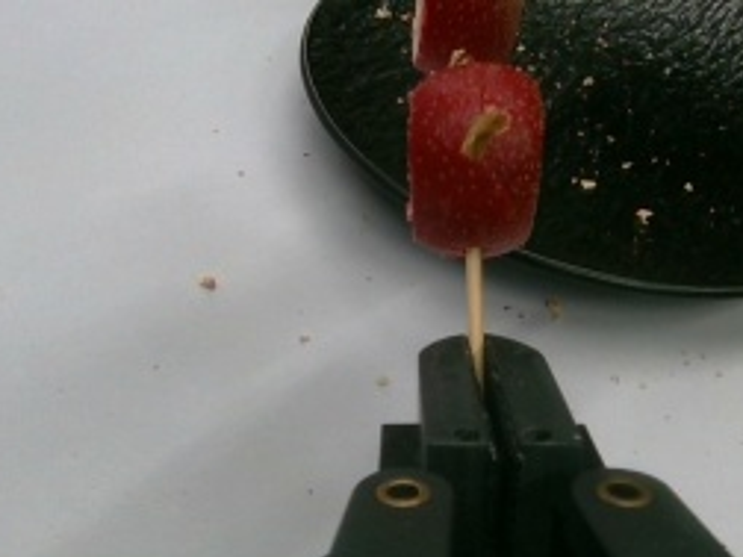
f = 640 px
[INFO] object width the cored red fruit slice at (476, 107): 2cm
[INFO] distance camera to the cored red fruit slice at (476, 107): 9cm
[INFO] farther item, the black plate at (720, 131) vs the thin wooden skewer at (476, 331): The black plate
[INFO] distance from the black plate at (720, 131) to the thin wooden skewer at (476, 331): 19cm
